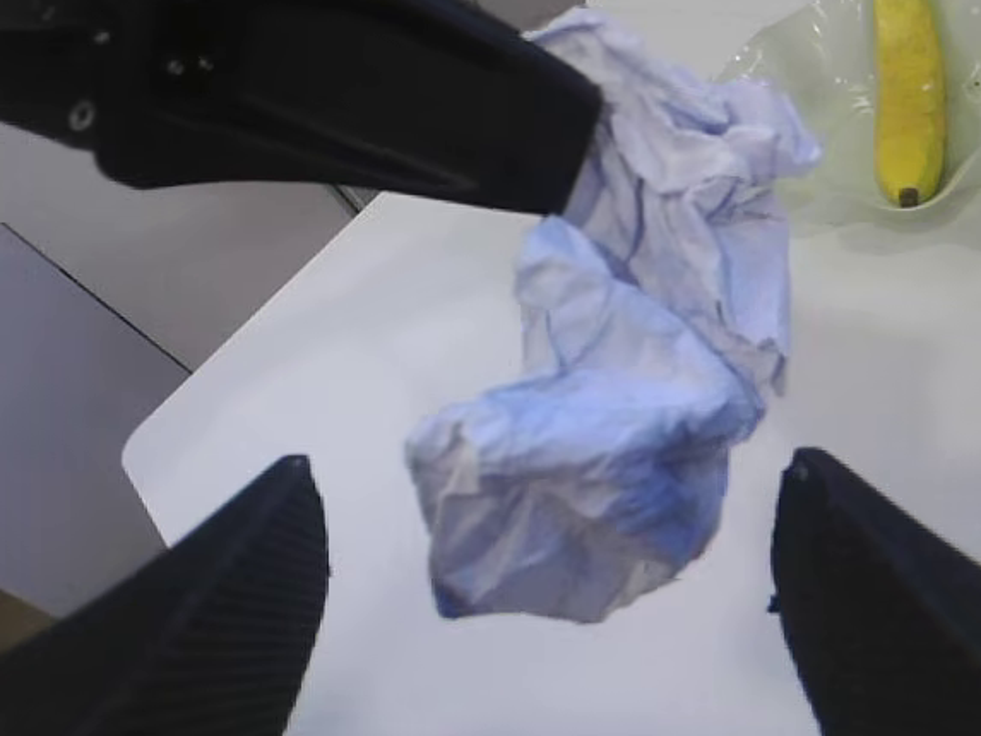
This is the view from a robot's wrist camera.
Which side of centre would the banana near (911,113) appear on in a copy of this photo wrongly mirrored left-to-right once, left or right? Left.
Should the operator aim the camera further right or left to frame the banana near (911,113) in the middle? Right.
